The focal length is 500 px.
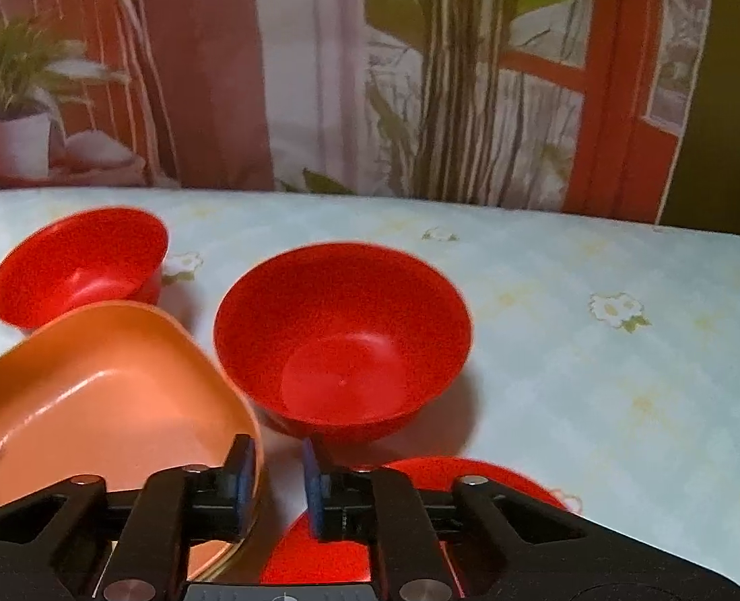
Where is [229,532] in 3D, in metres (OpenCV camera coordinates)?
(-0.025, 0.044, 0.085)

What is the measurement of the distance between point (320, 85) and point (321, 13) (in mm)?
69

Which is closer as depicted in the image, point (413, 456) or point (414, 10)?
point (413, 456)

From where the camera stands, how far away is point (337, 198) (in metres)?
0.426

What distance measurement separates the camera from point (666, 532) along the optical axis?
19.9cm

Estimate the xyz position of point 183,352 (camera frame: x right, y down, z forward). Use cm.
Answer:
(-7.6, 2.1, 19.5)

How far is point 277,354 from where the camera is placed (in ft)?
0.862

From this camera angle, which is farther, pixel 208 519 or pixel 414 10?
pixel 414 10

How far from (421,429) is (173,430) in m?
0.120

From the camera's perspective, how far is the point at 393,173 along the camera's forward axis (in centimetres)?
47.9

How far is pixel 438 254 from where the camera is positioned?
358 millimetres

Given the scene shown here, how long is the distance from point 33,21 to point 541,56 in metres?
0.496

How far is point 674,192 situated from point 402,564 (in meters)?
0.488

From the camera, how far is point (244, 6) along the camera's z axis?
1.247 ft

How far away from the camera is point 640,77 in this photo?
0.364 meters

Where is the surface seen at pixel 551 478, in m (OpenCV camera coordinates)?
(0.092, 0.084, 0.226)

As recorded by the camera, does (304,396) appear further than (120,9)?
No

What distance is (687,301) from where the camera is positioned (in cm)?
33.0

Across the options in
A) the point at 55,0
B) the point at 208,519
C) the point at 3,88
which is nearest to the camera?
the point at 208,519

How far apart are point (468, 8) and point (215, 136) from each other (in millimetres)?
279

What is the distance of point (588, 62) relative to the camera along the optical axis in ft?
1.206

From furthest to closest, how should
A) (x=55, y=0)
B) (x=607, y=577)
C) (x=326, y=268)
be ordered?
(x=55, y=0) > (x=326, y=268) > (x=607, y=577)

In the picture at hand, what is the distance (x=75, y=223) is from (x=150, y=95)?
0.222 m
